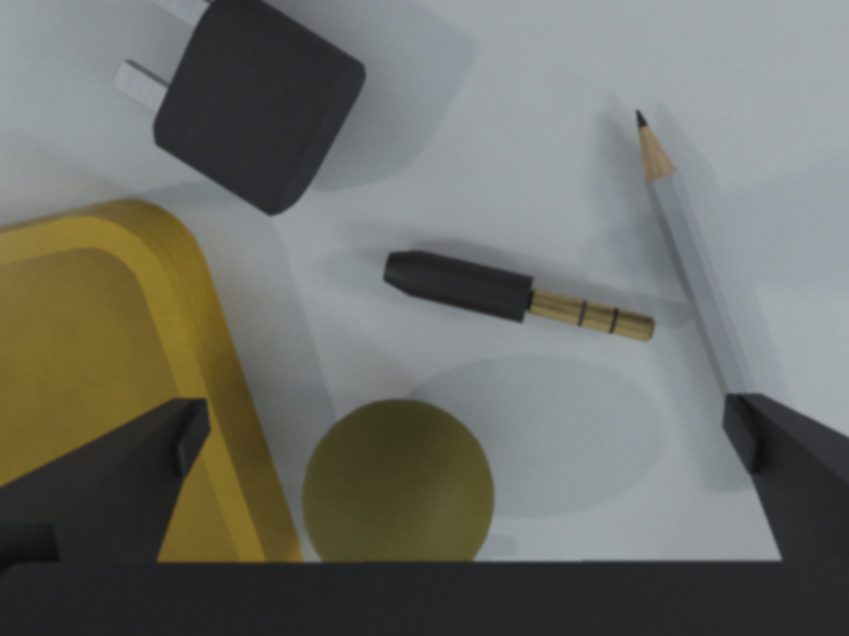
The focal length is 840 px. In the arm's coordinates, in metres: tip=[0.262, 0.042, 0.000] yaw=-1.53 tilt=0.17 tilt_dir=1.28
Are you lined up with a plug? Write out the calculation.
Plug: at (502, 294)
Going straight down, the gripper lands at: (497, 312)
Error right in the picture: about 0.002 m
Error up in the picture: about 0.009 m
Picture right, in the arm's axes = (cos(yaw), sin(yaw)) = (cos(-1.53), sin(-1.53)) = (0.041, -0.999)
Picture up, in the arm's axes = (-sin(yaw), cos(yaw)) = (0.999, 0.041)
Move = error right * picture right + error up * picture up = 0.002 * (0.041, -0.999) + 0.009 * (0.999, 0.041) = (0.009, -0.002) m
Goal = tip + move = (0.262, 0.042) + (0.009, -0.002) = (0.271, 0.040) m
Length of the move = sqrt(0.009^2 + (-0.002)^2) = 0.009 m
Lined up (within 0.02 m)? 0.009 < 0.02, so yes
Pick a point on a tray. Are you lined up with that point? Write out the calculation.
Tray: at (91, 373)
Going straight down, the gripper lands at: (497, 312)
Error right in the picture: about -0.113 m
Error up in the picture: about -0.022 m
Picture right, in the arm's axes = (cos(yaw), sin(yaw)) = (cos(-1.53), sin(-1.53)) = (0.041, -0.999)
Picture up, in the arm's axes = (-sin(yaw), cos(yaw)) = (0.999, 0.041)
Move = error right * picture right + error up * picture up = -0.113 * (0.041, -0.999) + (-0.022) * (0.999, 0.041) = (-0.027, 0.112) m
Goal = tip + move = (0.262, 0.042) + (-0.027, 0.112) = (0.235, 0.154) m
Length of the move = sqrt((-0.027)^2 + 0.112^2) = 0.115 m
Lined up (within 0.02 m)? 0.115 >= 0.02, so no
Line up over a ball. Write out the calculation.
Ball: at (398, 486)
Going straight down, the gripper lands at: (497, 312)
Error right in the picture: about -0.016 m
Error up in the picture: about -0.025 m
Picture right, in the arm's axes = (cos(yaw), sin(yaw)) = (cos(-1.53), sin(-1.53)) = (0.041, -0.999)
Picture up, in the arm's axes = (-sin(yaw), cos(yaw)) = (0.999, 0.041)
Move = error right * picture right + error up * picture up = -0.016 * (0.041, -0.999) + (-0.025) * (0.999, 0.041) = (-0.026, 0.015) m
Goal = tip + move = (0.262, 0.042) + (-0.026, 0.015) = (0.236, 0.057) m
Length of the move = sqrt((-0.026)^2 + 0.015^2) = 0.030 m
Lined up before the move (within 0.02 m)? 0.030 >= 0.02, so no
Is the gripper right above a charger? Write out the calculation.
Charger: at (247, 95)
Going straight down, the gripper lands at: (497, 312)
Error right in the picture: about -0.050 m
Error up in the picture: about 0.056 m
Picture right, in the arm's axes = (cos(yaw), sin(yaw)) = (cos(-1.53), sin(-1.53)) = (0.041, -0.999)
Picture up, in the arm's axes = (-sin(yaw), cos(yaw)) = (0.999, 0.041)
Move = error right * picture right + error up * picture up = -0.050 * (0.041, -0.999) + 0.056 * (0.999, 0.041) = (0.054, 0.052) m
Goal = tip + move = (0.262, 0.042) + (0.054, 0.052) = (0.316, 0.094) m
Length of the move = sqrt(0.054^2 + 0.052^2) = 0.075 m
Lined up (within 0.02 m)? 0.075 >= 0.02, so no
